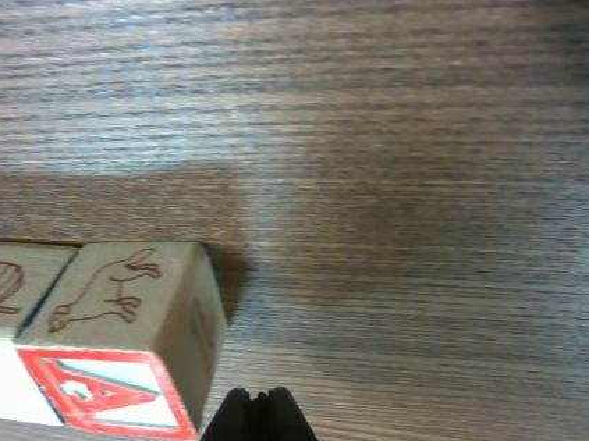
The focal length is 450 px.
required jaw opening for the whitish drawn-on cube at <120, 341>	4.0cm
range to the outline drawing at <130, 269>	9.4cm
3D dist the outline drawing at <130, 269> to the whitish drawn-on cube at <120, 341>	1.9cm
